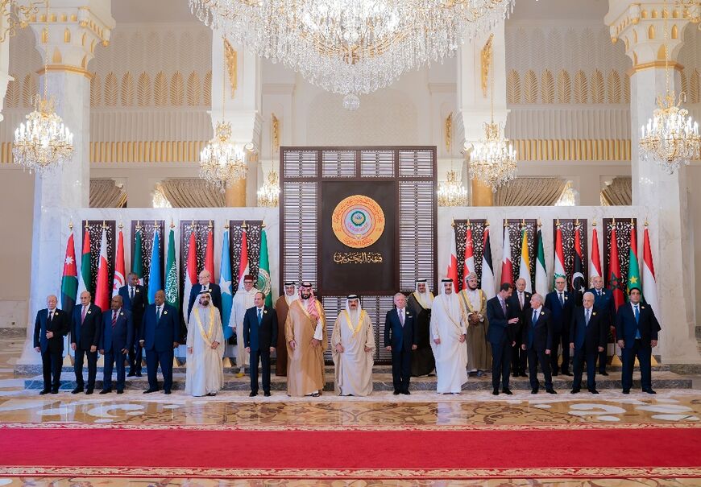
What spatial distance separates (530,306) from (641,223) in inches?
94.3

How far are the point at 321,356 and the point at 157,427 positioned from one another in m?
2.36

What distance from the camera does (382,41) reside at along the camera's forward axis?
27.3 feet

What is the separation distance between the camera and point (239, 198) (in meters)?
11.5

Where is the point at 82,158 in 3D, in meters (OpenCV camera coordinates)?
(-3.79, -1.20, 10.17)

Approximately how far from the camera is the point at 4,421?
669cm

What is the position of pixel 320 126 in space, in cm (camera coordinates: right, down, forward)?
(-65, -253, 1560)

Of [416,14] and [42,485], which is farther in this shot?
[416,14]

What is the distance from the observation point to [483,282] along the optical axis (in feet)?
30.5

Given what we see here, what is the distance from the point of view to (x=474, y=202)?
1179 centimetres

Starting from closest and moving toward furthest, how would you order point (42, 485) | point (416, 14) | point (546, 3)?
point (42, 485)
point (416, 14)
point (546, 3)

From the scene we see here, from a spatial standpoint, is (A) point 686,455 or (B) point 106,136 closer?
(A) point 686,455

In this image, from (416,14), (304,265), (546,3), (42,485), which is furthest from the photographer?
(546,3)

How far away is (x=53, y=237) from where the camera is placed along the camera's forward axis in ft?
32.0

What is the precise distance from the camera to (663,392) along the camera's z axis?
8367 millimetres

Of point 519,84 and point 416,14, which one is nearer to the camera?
point 416,14

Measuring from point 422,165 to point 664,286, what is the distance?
3.64 m

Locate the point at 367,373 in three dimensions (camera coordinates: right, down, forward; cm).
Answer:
(19, 150, 834)

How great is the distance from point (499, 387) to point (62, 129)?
241 inches

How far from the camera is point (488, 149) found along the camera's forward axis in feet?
34.9

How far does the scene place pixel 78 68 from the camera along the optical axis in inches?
398

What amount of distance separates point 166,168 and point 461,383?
9.25 metres

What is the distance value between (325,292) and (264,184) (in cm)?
584
